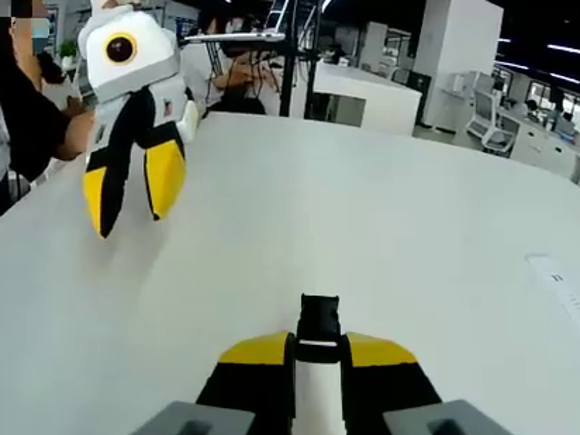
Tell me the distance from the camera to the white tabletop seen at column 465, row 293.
About 20.4 cm.
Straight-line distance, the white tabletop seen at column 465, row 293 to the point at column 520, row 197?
About 34.2 cm.
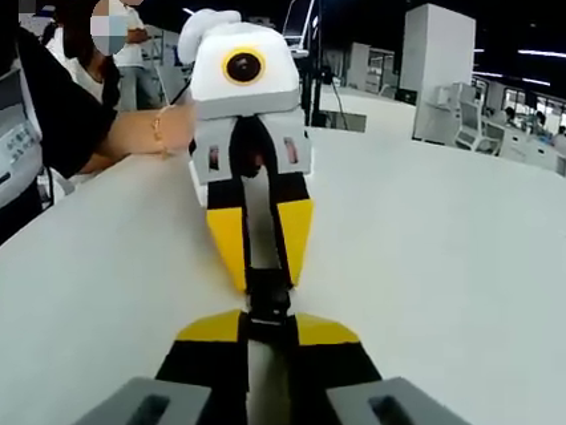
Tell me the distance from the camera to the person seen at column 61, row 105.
About 28.0 cm.
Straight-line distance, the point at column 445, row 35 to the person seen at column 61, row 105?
About 504.3 cm.
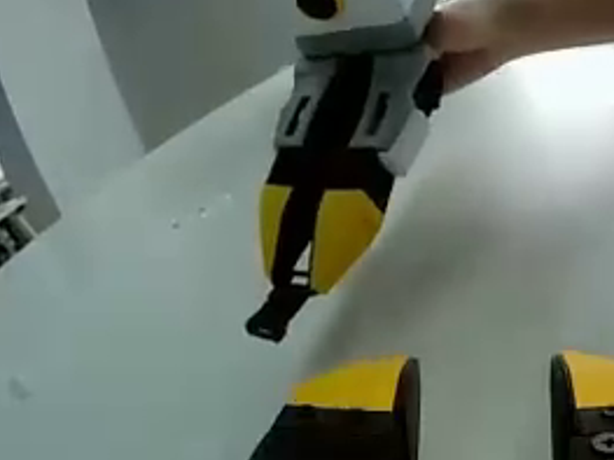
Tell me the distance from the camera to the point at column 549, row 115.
About 35.3 cm.
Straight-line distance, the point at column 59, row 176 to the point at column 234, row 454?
About 254.3 cm.
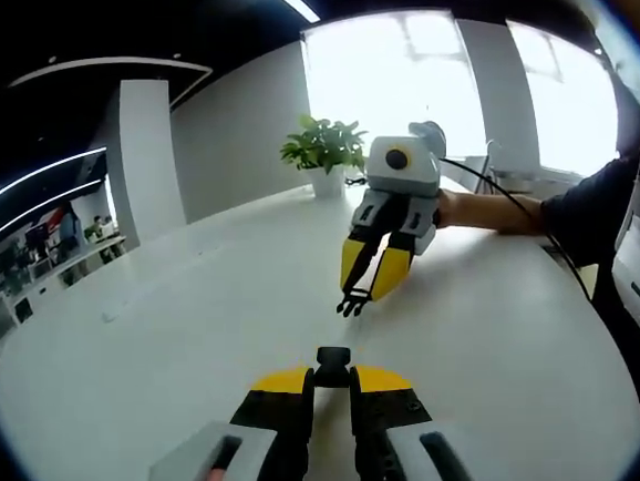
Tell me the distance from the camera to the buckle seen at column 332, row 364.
About 12.3 cm.
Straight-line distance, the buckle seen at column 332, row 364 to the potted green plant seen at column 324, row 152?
About 85.9 cm.
